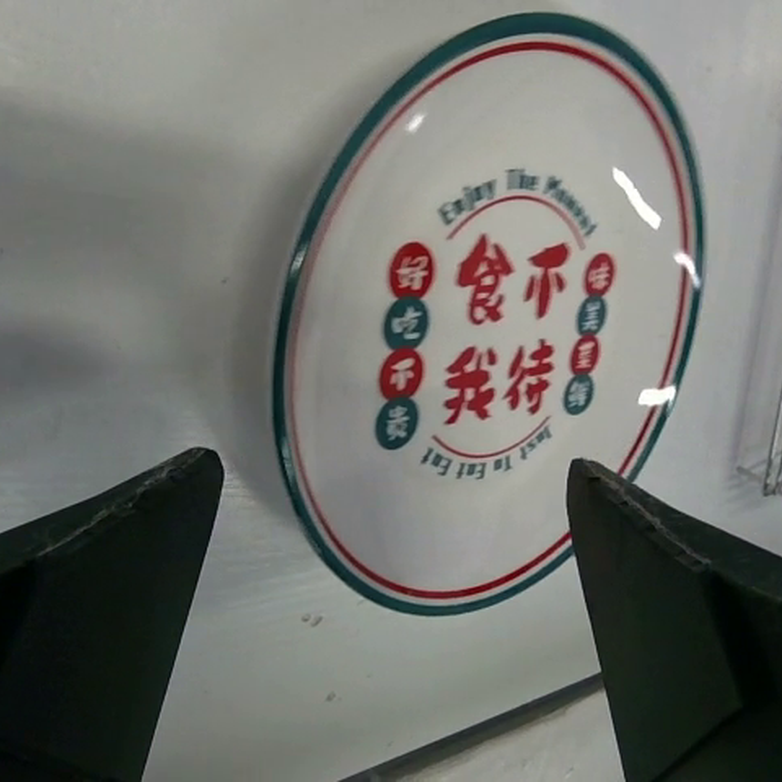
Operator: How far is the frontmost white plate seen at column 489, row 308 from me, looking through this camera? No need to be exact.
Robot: Approx. 23cm.
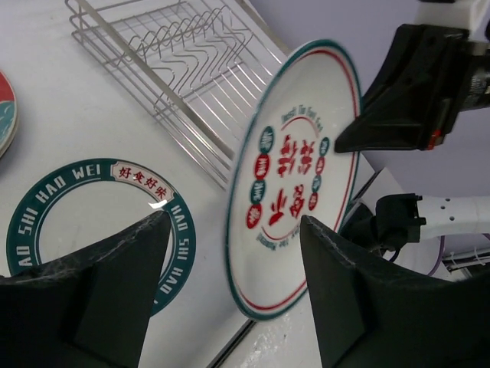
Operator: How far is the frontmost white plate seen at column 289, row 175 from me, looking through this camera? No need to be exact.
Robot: Approx. 22cm.
